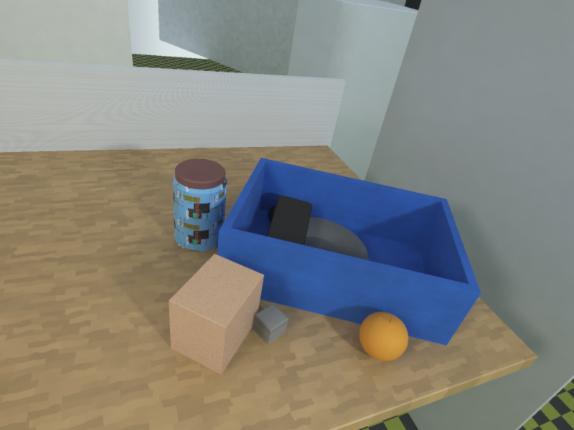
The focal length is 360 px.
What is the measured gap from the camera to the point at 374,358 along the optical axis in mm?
535

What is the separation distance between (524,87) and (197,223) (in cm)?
72.6

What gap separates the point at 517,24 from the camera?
76.7 cm

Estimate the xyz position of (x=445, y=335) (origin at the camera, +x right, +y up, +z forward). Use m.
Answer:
(0.246, -0.187, 0.564)

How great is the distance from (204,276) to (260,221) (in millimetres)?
295

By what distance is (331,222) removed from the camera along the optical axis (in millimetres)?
757

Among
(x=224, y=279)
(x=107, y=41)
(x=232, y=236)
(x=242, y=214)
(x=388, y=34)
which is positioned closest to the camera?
(x=224, y=279)

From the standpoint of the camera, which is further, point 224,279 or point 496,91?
point 496,91

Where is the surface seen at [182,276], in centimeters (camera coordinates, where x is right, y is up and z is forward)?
(-17.4, -10.2, 60.8)

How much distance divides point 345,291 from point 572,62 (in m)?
0.61

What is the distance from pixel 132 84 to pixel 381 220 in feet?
2.12

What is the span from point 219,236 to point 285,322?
15.8 cm

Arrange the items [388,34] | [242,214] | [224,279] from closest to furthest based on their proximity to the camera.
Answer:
[224,279], [242,214], [388,34]

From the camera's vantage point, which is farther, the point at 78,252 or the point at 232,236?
the point at 78,252

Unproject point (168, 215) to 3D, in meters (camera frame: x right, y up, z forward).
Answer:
(-0.240, -0.001, 0.736)

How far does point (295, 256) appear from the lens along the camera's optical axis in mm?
531

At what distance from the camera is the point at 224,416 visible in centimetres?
43.7

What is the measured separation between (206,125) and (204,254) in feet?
1.45

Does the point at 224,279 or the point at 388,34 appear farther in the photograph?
the point at 388,34

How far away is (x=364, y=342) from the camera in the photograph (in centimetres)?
51.6

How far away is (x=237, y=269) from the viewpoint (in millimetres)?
503

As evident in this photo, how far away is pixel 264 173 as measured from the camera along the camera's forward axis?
2.449 ft

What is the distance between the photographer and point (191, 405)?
440 mm
